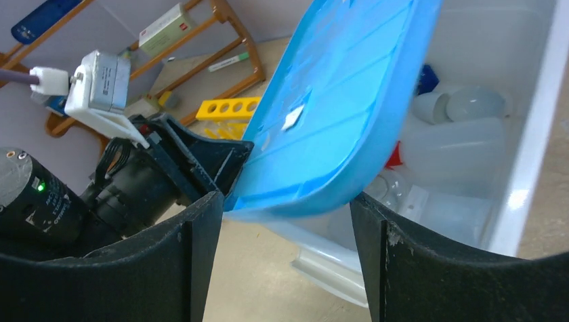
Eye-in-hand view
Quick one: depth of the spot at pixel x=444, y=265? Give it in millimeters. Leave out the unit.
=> 59
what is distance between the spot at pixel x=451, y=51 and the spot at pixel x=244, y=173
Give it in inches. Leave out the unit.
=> 12.3
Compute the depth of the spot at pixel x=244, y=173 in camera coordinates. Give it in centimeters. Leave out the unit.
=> 29.4
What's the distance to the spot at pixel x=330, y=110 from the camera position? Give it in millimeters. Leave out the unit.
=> 194
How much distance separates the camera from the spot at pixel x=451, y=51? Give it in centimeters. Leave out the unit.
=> 37.6
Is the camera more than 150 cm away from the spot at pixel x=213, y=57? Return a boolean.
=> false
